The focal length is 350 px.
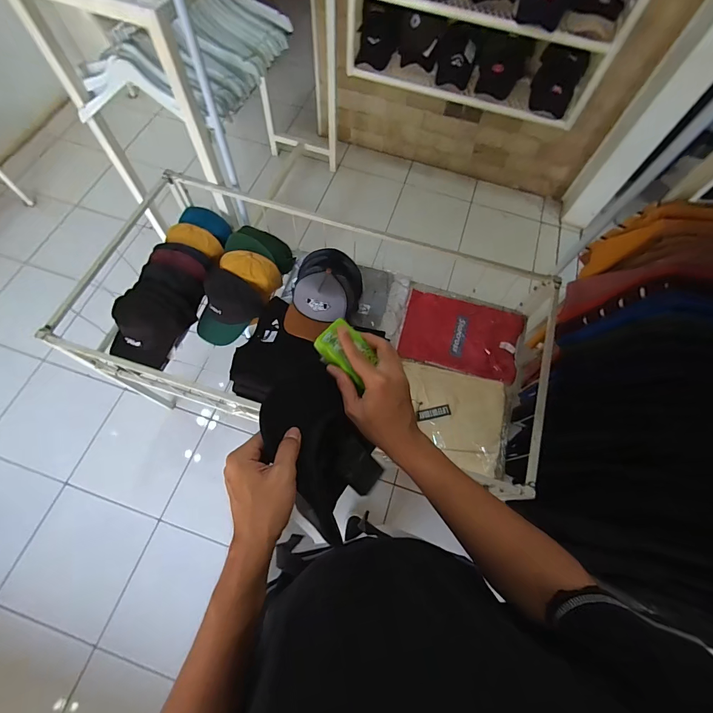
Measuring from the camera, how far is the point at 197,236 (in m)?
1.103

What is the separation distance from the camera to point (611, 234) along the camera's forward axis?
978 millimetres

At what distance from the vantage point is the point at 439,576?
37.8 cm

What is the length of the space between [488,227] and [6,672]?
2727 millimetres

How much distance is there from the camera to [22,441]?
1435 millimetres

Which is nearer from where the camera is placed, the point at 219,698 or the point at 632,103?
the point at 219,698

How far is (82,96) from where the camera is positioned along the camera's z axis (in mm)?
948

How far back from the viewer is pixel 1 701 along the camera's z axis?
1.151 metres

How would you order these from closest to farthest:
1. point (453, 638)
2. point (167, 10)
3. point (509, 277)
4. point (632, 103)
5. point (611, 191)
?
point (453, 638), point (167, 10), point (509, 277), point (632, 103), point (611, 191)

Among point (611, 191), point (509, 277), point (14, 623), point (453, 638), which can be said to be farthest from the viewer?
point (611, 191)

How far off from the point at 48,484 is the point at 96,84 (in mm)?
1396

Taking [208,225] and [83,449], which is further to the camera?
[83,449]

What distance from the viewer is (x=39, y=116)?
1.762m

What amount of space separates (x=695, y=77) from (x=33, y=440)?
277.1cm

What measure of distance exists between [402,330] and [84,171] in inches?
83.91

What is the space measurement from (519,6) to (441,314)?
1.100m

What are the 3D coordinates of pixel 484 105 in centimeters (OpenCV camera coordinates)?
(54.2, -106.2, 150.0)

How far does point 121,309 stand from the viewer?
1.005 meters

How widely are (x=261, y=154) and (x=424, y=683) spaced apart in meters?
2.291

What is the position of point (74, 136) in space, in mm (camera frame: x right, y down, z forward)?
(-1512, -1183, 1906)

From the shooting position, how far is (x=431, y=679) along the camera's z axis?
1.097ft

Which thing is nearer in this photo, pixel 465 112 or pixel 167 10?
pixel 167 10

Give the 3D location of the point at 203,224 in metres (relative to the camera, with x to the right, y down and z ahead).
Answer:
(-0.499, -0.430, 1.158)
